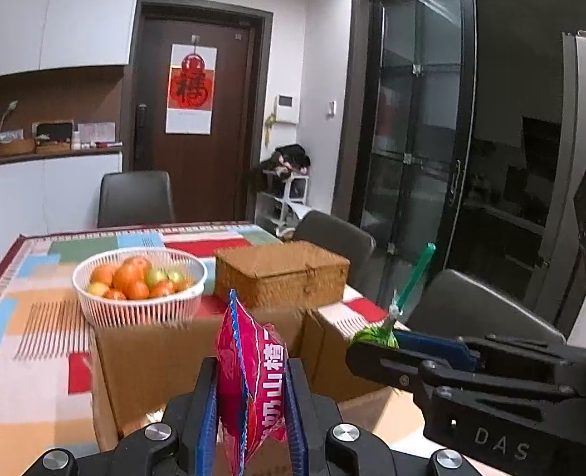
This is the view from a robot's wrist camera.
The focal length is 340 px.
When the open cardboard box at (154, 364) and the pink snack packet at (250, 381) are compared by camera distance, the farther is the open cardboard box.
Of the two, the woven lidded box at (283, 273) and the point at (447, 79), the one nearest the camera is the woven lidded box at (283, 273).
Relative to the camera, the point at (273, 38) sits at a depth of 2232 mm.
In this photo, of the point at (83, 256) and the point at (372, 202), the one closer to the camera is the point at (83, 256).
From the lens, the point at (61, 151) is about 1577 mm away.
